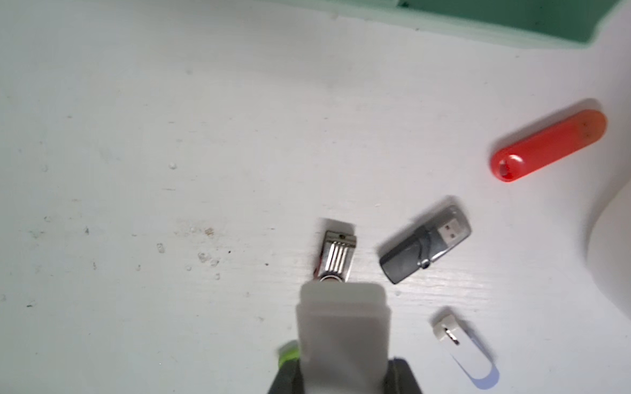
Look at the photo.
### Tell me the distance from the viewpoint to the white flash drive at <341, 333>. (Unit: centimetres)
Maybe 8.5 cm.

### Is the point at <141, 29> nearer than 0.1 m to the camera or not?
no

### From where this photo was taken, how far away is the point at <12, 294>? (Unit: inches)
Estimated at 8.5 in.

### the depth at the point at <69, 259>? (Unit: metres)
It's 0.208 m away.

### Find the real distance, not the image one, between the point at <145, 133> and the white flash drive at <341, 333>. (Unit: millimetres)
About 146 mm apart.

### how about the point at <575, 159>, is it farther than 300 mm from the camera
no

